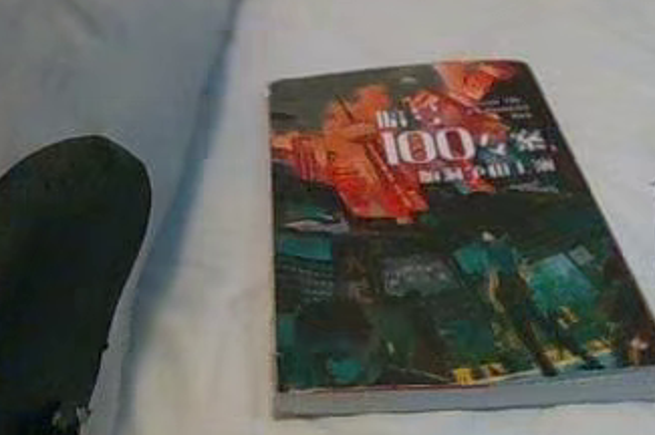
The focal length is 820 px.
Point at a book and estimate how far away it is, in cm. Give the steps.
Position in the image: (450, 268)
Opposite edges: (274, 242), (606, 229)
Span in pixels = √((606 - 274)² + (242 - 229)²) = 332 px
Actual span ≈ 14.1 cm
Depth = focal length × actual span / span in pixels = 820 × 14.1 / 332 = 34.8 cm
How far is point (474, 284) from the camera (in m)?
0.329
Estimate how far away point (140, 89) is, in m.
0.285
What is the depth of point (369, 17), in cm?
52.3
